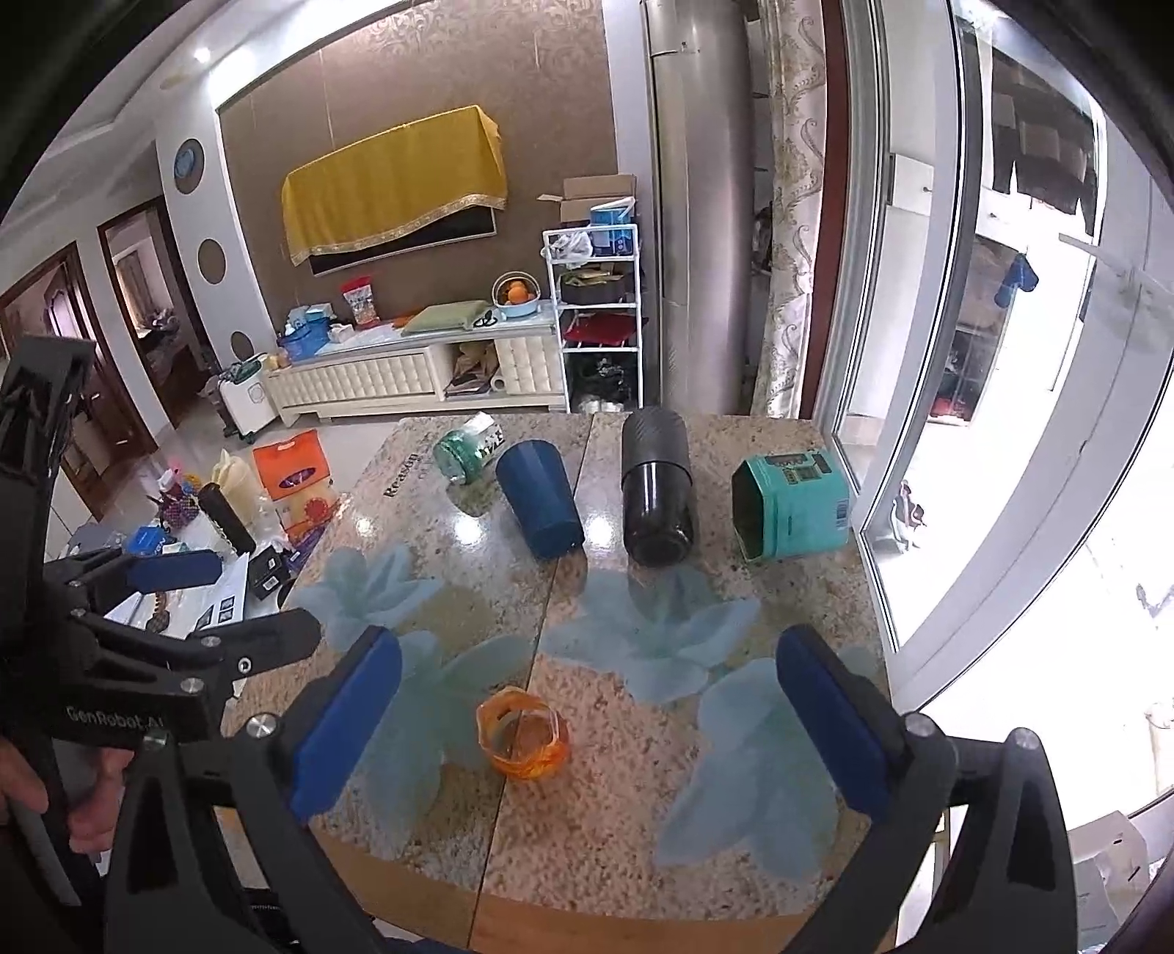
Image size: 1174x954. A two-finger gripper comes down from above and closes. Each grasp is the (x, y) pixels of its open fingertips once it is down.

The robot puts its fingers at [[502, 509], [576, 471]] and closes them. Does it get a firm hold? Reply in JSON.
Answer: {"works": true}

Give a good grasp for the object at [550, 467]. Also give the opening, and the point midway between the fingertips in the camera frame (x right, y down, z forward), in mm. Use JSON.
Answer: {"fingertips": [[500, 511], [579, 487]], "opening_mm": 85, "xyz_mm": [-53, -1, 461]}

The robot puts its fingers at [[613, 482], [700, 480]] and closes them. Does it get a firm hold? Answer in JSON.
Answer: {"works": true}

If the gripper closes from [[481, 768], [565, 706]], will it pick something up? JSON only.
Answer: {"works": true}

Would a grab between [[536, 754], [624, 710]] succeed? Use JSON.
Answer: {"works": false, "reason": "finger_hits_object"}

